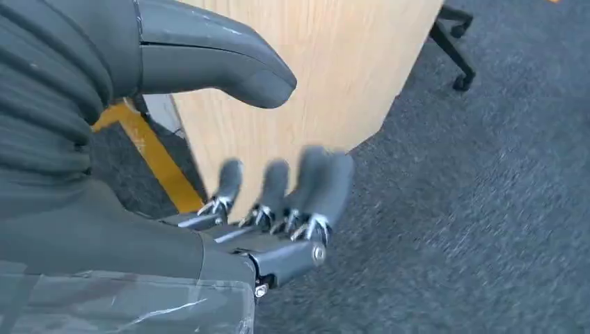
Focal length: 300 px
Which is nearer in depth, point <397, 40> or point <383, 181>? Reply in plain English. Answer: The nearer one is point <397, 40>.
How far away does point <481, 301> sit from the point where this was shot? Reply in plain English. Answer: I'd say 78.6cm.
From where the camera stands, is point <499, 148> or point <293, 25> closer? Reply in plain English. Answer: Pretty sure it's point <293, 25>.
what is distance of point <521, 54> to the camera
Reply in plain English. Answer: Estimated at 143.2cm.
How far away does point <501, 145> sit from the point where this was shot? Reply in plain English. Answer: It's 109.3cm away.
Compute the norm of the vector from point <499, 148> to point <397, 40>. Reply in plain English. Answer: ~69.9cm
